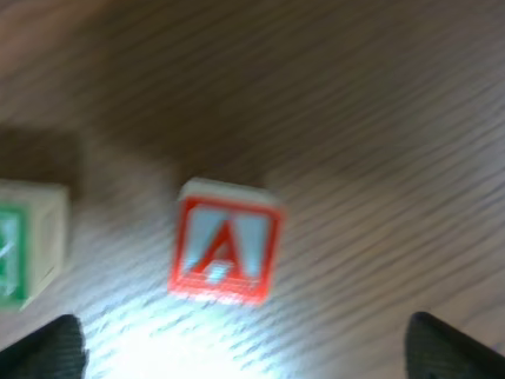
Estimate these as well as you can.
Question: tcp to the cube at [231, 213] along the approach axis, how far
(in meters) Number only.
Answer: 0.026

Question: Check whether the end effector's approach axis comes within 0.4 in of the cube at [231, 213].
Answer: no

